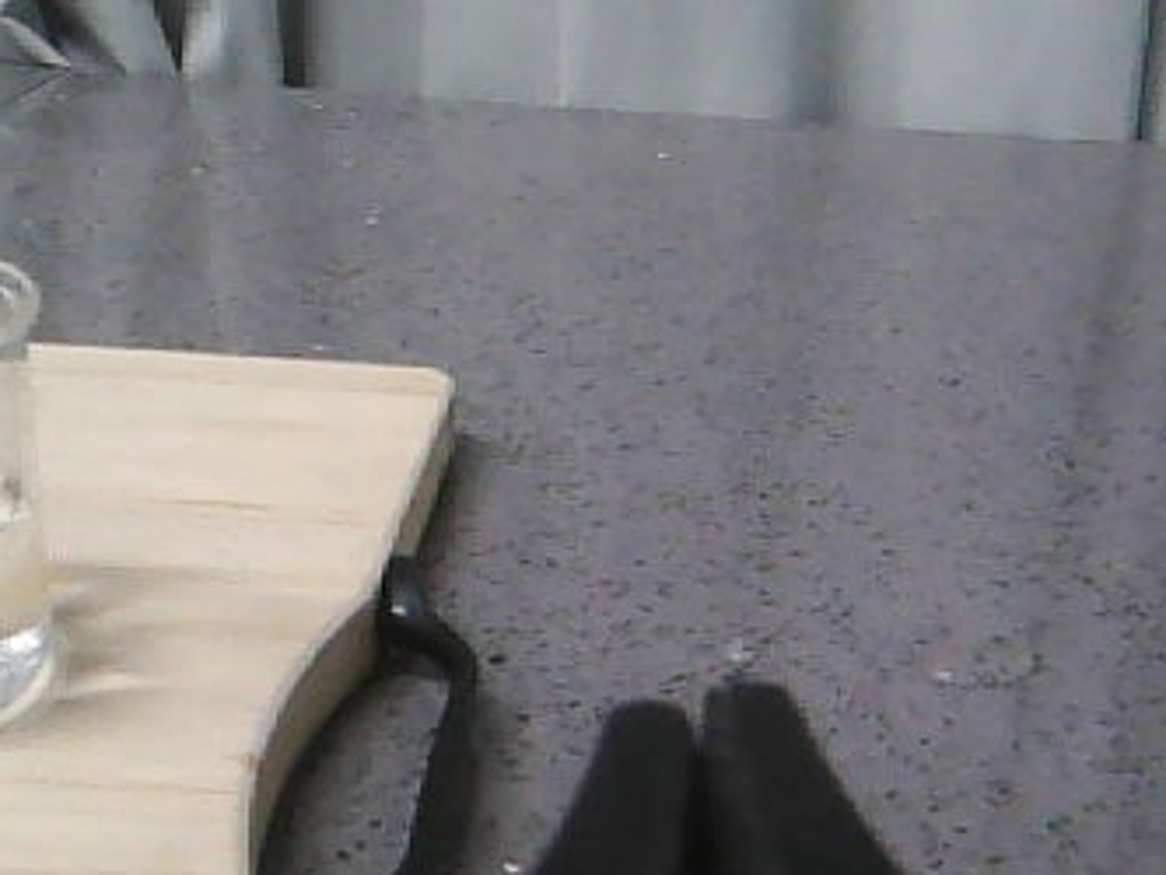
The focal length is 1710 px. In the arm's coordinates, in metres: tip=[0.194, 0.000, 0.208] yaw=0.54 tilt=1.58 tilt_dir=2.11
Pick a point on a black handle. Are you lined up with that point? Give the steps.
Black handle: at (442, 778)
Where the gripper would land if lowered straight down: below the image
Error right in the image ≈ -0.036 m
Error up in the image ≈ 0.119 m
Image right, in the arm's axes = (cos(yaw), sin(yaw)) = (cos(0.54), sin(0.54)) = (0.858, 0.514)
Image up, in the arm's axes = (-sin(yaw), cos(yaw)) = (-0.514, 0.858)
Move = error right * image right + error up * image up = -0.036 * (0.858, 0.514) + 0.119 * (-0.514, 0.858) = (-0.092, 0.084) m
Goal = tip + move = (0.194, 0.000) + (-0.092, 0.084) = (0.102, 0.084) m
Length of the move = sqrt((-0.092)^2 + 0.084^2) = 0.125 m
Lined up (within 0.02 m)? 0.125 >= 0.02, so no
